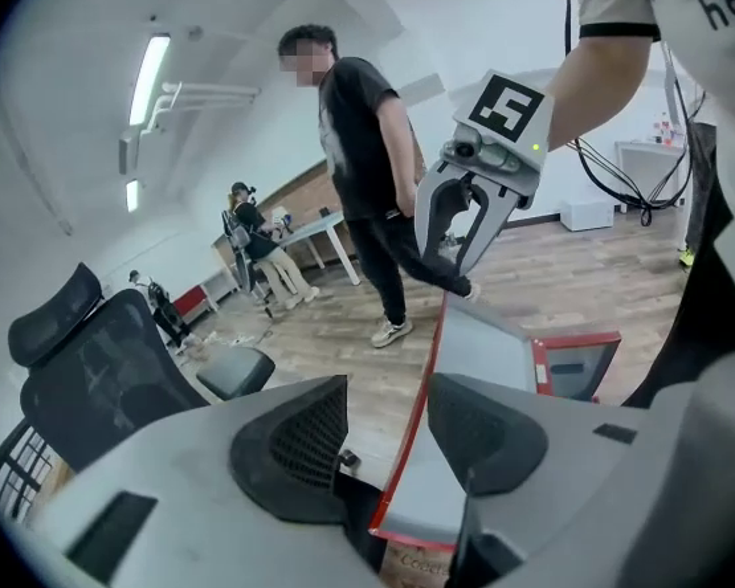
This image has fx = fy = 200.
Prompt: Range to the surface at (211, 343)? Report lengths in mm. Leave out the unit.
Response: 2537

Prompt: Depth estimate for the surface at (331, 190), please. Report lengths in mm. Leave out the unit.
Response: 2448

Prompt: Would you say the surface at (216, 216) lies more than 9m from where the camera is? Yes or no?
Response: no

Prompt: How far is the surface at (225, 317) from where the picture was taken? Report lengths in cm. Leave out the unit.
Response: 333.6

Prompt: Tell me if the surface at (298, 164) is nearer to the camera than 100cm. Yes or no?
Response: no

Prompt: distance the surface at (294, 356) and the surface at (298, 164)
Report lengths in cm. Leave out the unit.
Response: 231.5

